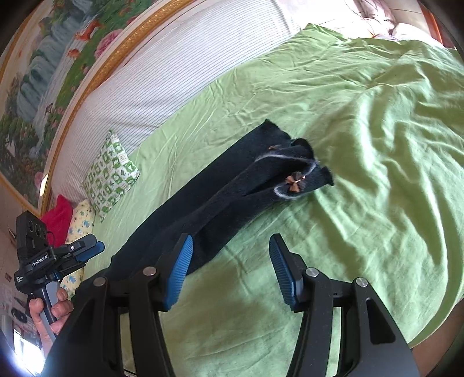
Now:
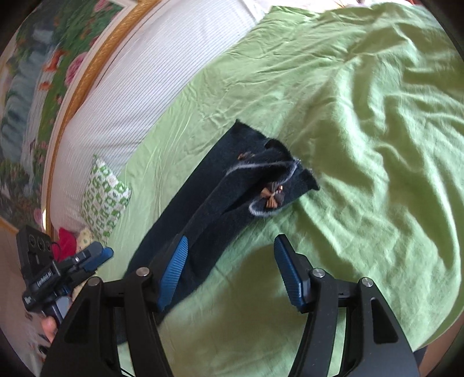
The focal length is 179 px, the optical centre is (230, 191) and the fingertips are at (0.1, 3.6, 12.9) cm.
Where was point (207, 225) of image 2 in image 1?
[229, 204]
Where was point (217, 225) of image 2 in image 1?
[238, 205]
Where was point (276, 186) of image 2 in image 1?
[300, 175]
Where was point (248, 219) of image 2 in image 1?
[272, 199]
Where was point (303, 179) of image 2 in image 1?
[322, 174]
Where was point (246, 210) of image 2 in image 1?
[271, 191]
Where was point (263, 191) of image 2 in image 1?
[287, 178]
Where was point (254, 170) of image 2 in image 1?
[281, 160]
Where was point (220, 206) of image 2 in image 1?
[245, 187]
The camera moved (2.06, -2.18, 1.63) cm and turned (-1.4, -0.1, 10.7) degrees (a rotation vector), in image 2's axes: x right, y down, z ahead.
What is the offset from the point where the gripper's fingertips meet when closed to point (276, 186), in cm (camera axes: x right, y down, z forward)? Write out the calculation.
In image 1: (300, 175)
Lens distortion: small
Corrected for the turn = (300, 175) rotated by (1.4, 0.1, -10.7) degrees = (296, 158)
Shift in y = 158 - 186 = -28 px
Pixels from centre = 158 - 191 = -33 px
Depth = (focal length * move down - pixels from centre * move ahead) / shift = (179 * (-2.18) - (-33) * 1.63) / (-28) = (-390.22 - (-53.79)) / (-28) = -336.43 / (-28) = 12.0 cm
Right of the camera = (x - centre x) * depth / focal length = (276 - 230) * 12.0 / 179 = 3.1 cm
Down from the camera = (y - centre y) * depth / focal length = (186 - 191) * 12.0 / 179 = -0.3 cm
From the fingertips = (right, down, depth) - fingertips = (3.1, -0.3, 12.0) - (0.1, 3.6, 12.9) = (3.0, -3.9, -0.9) cm
Between the fingers? no
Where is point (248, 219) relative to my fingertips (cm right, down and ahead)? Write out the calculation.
In image 1: (272, 199)
Lens distortion: small
Corrected for the turn = (272, 199) rotated by (1.4, 0.1, -10.7) degrees = (273, 187)
Shift in y = 187 - 219 = -32 px
Pixels from centre = 187 - 191 = -4 px
Depth = (focal length * move down - pixels from centre * move ahead) / shift = (179 * (-2.18) - (-4) * 1.63) / (-32) = (-390.22 - (-6.52)) / (-32) = -383.7 / (-32) = 12.0 cm
Right of the camera = (x - centre x) * depth / focal length = (248 - 230) * 12.0 / 179 = 1.2 cm
Down from the camera = (y - centre y) * depth / focal length = (219 - 191) * 12.0 / 179 = 1.9 cm
From the fingertips = (right, down, depth) - fingertips = (1.2, 1.9, 12.0) - (0.1, 3.6, 12.9) = (1.1, -1.7, -0.9) cm
Between the fingers? no
